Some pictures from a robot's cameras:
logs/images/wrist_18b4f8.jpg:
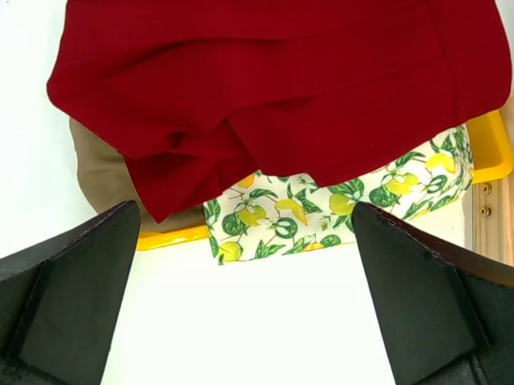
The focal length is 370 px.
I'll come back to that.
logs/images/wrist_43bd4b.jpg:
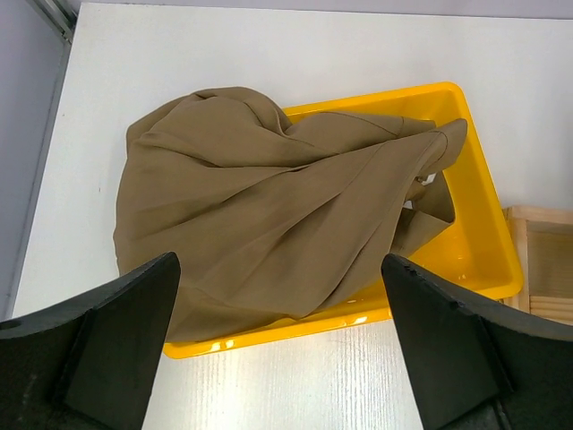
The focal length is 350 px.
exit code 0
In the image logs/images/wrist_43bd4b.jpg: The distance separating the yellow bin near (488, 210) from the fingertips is 0.32 meters.
